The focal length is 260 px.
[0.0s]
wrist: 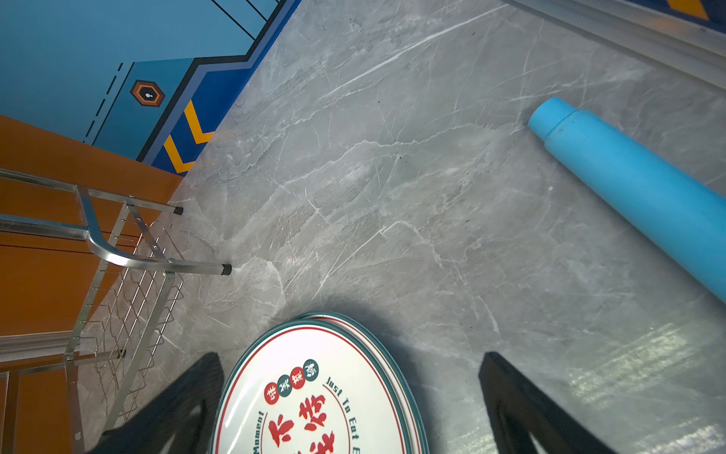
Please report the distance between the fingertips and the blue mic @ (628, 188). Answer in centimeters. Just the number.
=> 18.2
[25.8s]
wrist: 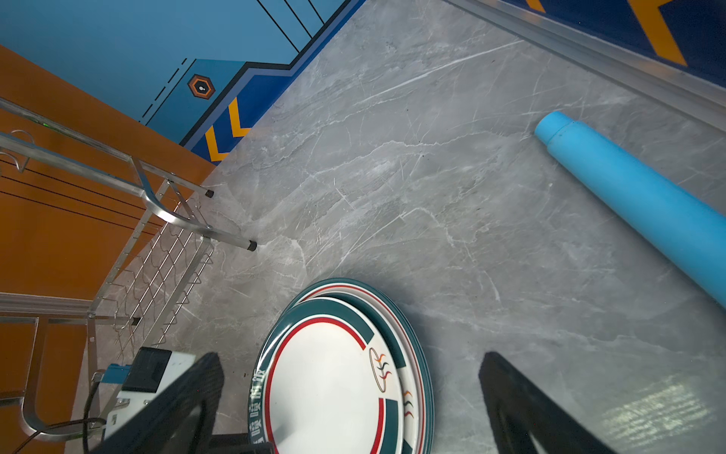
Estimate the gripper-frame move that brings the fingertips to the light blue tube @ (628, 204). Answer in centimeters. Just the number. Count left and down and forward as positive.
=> (-19.6, -1.6, 10.1)
